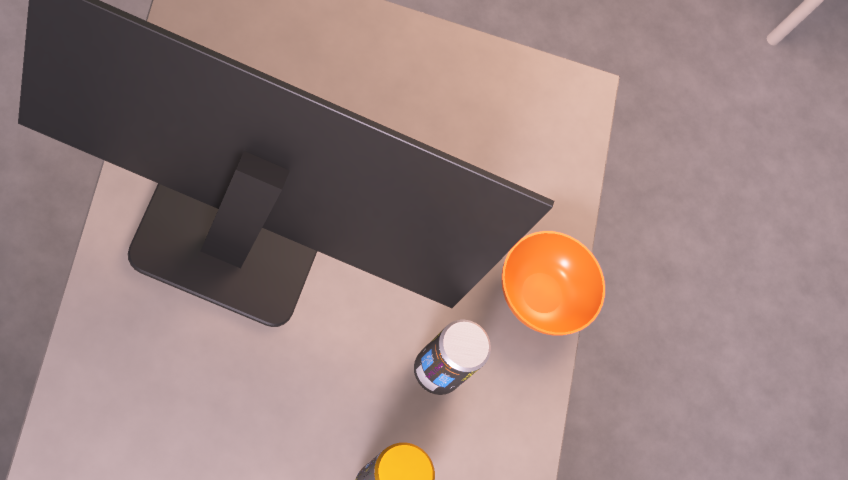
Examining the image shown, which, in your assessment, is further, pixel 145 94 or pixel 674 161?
pixel 674 161

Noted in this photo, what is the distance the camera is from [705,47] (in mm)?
3255

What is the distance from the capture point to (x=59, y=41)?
158.4 centimetres

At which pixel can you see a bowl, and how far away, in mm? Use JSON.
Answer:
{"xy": [553, 283], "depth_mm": 2033}

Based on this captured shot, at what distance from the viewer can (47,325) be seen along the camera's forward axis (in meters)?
2.652

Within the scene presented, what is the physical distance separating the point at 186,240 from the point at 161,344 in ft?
0.450

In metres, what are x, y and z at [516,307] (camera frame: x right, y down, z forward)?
(0.122, 0.089, 1.997)

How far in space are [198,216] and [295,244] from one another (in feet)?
0.421

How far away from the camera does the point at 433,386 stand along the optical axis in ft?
6.254

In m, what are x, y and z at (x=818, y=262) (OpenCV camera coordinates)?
(0.821, 0.047, 3.148)

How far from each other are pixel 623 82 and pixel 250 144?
1643 millimetres

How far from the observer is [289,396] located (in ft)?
6.170

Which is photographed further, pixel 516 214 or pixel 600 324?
pixel 600 324

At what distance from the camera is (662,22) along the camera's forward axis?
3.246m

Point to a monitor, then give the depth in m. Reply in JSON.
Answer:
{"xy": [258, 169], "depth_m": 1.667}

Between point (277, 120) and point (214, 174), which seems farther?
point (214, 174)

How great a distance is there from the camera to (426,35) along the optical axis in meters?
2.114

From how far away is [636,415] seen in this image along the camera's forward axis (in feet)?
9.552

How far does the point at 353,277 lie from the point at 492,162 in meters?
0.267
